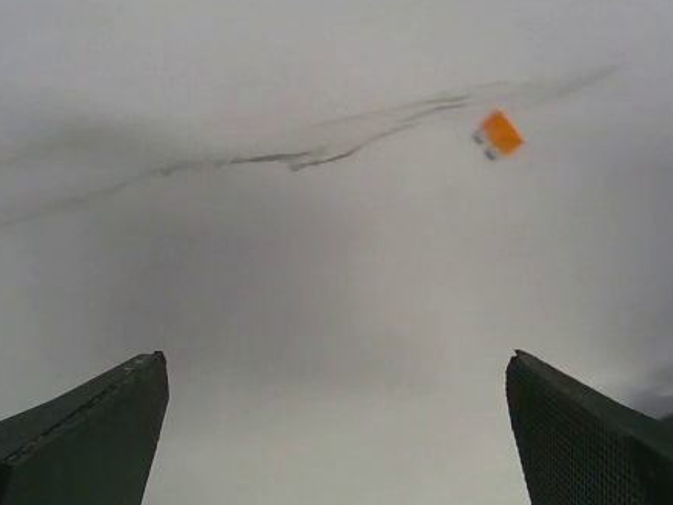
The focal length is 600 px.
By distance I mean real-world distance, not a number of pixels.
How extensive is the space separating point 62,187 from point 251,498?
0.416ft

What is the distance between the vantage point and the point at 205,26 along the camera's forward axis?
0.798 ft

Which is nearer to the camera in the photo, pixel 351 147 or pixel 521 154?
pixel 351 147

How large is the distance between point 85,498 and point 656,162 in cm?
31.2

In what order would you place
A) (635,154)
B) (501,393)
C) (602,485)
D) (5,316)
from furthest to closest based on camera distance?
1. (635,154)
2. (501,393)
3. (5,316)
4. (602,485)

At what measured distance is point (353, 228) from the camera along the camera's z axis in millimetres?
244

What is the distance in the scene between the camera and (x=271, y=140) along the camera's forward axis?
241 millimetres

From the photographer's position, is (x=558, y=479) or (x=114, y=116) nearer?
(x=558, y=479)

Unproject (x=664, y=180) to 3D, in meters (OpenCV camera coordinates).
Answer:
(0.170, -0.037, 0.314)

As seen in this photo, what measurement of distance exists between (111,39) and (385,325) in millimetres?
151

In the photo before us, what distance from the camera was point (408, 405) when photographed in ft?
0.768

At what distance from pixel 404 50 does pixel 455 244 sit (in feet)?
0.296

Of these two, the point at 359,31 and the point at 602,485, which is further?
the point at 359,31

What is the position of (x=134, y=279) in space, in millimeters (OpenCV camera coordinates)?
(-71, 10, 210)

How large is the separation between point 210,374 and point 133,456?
85 mm

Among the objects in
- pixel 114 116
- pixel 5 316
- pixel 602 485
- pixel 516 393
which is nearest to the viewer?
pixel 602 485

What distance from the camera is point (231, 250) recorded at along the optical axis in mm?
225

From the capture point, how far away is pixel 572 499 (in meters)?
0.106

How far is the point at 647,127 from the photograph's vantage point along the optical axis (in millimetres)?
318

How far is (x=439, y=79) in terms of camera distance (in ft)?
0.910

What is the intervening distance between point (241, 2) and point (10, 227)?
127mm

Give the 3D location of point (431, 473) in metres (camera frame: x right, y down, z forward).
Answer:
(0.037, 0.086, 0.231)

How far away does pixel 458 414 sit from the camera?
0.241 metres
